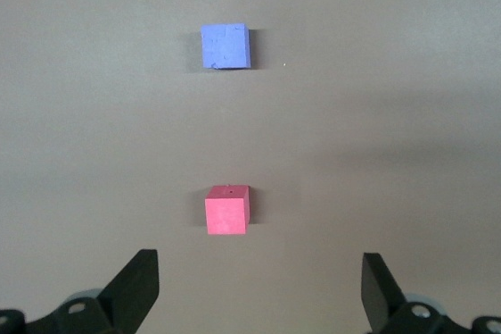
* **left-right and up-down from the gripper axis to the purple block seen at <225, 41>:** Left by 70 mm / up by 172 mm
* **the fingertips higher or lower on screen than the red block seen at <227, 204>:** Lower
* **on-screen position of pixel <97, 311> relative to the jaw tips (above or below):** Below
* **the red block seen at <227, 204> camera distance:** 526 mm
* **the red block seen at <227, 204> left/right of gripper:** Left
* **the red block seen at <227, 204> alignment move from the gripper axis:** Left by 74 mm / down by 66 mm
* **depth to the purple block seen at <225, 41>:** 479 mm
